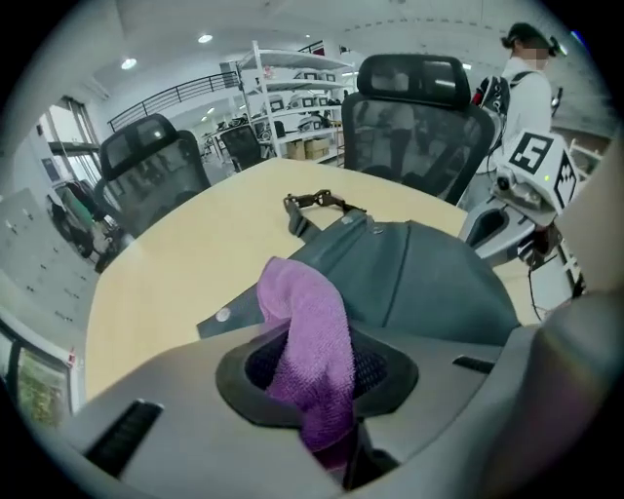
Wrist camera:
Measured from the camera, the farther of the purple cloth at (307,326) and pixel (228,192) is pixel (228,192).
Between pixel (207,149) and pixel (319,264), the one that comes first in depth is pixel (319,264).
The range from the camera to pixel (382,120) is 377 millimetres.
